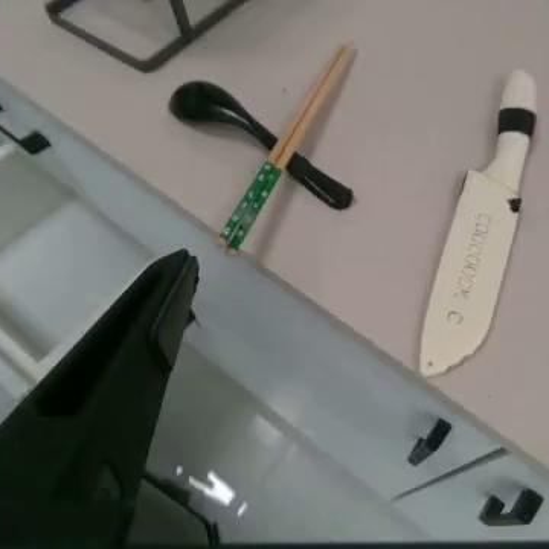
Width across the white knife at (470, 273), please. I need it in metres.
Answer:
0.038
